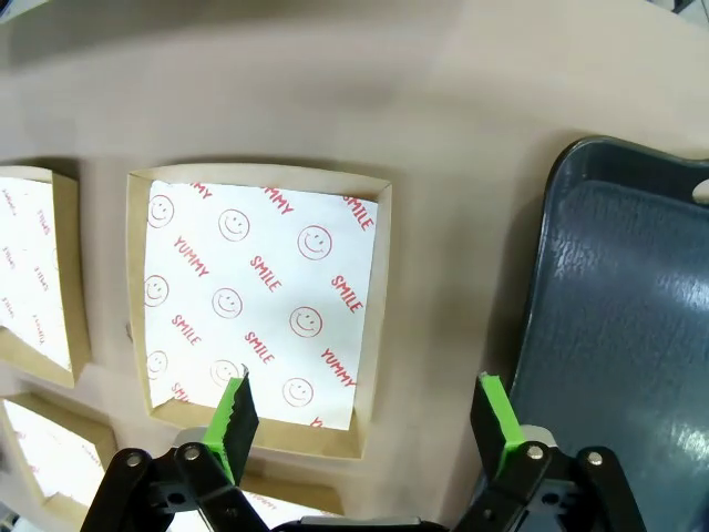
Input: Depth estimate for pixel x=14, y=289, please. In metres, please.
Output: 0.239
Input: Could you estimate how far the dark tray at pixel x=620, y=331 is from the camera, in metres?
Output: 0.193
Input: what's the gap in depth from pixel x=599, y=215 to pixel x=156, y=270
In metres, please.
Output: 0.037
Input: How far is the dark tray at pixel x=620, y=331 to pixel x=156, y=270, in metres?
Output: 0.273
